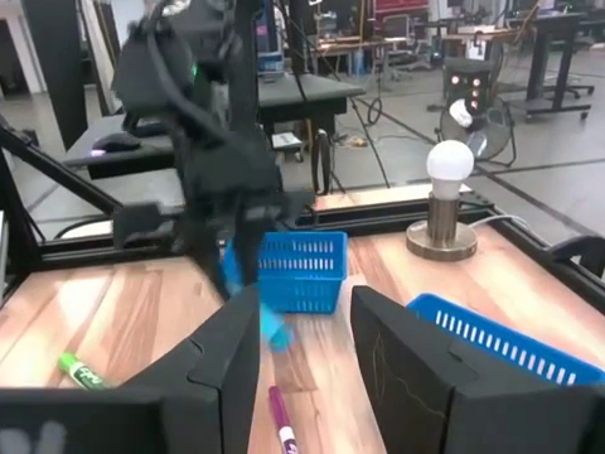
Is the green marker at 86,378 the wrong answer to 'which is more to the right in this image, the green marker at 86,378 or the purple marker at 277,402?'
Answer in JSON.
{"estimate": "yes"}
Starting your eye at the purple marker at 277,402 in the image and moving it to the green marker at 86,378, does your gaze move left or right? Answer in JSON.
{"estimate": "left"}
